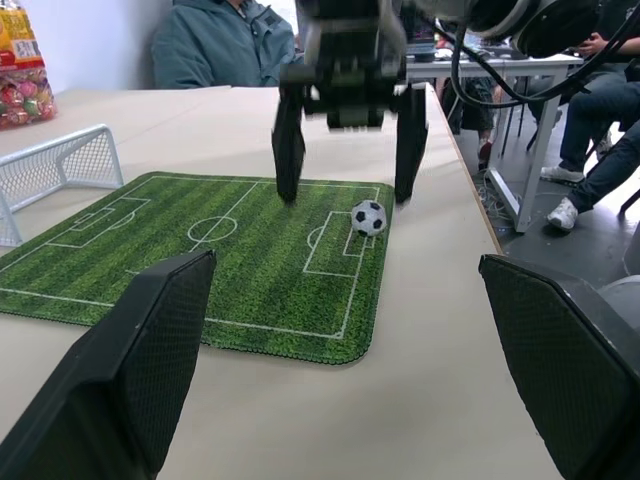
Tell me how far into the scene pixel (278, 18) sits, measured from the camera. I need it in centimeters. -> It's about 113.1 cm away.
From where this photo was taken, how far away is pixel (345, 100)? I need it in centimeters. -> Looks like 24.2 cm.
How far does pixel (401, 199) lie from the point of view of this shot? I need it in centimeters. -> It's 24.9 cm away.
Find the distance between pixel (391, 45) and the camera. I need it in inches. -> 8.7 in or so.
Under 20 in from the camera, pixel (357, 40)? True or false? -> true
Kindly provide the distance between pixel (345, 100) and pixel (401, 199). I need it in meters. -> The distance is about 0.070 m.
